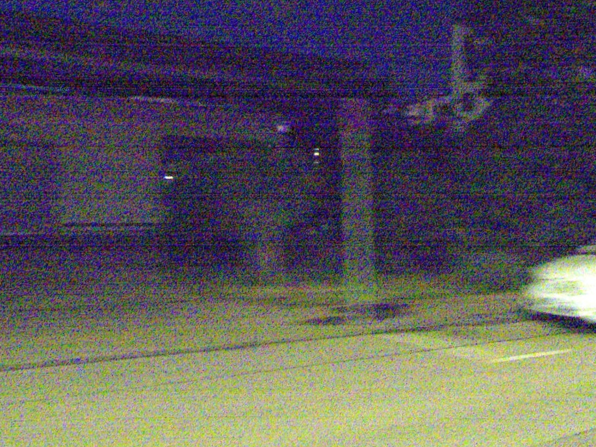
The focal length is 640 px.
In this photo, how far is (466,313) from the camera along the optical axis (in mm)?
9257

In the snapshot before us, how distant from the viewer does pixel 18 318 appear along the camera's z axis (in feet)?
25.7

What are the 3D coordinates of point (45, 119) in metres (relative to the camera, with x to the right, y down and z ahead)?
(-7.23, -2.87, 18.27)

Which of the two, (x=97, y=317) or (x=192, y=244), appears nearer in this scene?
(x=97, y=317)

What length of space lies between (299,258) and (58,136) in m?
8.99

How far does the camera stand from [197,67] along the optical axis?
16.6 meters

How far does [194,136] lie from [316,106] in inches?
208

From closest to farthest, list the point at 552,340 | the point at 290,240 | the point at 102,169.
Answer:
the point at 552,340 < the point at 290,240 < the point at 102,169

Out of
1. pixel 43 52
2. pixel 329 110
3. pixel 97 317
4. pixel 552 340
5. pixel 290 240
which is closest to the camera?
pixel 552 340

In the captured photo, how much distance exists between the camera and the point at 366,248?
16.0 metres

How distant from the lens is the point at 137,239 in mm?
16655

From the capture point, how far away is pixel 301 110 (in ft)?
86.8

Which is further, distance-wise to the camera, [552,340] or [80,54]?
[80,54]

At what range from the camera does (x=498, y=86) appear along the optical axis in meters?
15.9

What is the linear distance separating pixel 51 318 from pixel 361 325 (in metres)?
3.86

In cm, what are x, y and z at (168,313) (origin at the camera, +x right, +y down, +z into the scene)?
(-170, 113, 841)

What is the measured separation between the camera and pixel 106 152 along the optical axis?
19231 mm

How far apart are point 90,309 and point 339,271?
17.6 ft

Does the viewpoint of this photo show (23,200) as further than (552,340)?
Yes

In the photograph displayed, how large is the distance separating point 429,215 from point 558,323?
5185mm

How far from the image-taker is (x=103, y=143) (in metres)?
19.1

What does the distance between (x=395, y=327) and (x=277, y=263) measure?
16.6ft

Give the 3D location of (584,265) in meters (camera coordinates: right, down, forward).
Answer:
(3.81, 0.54, 8.53)
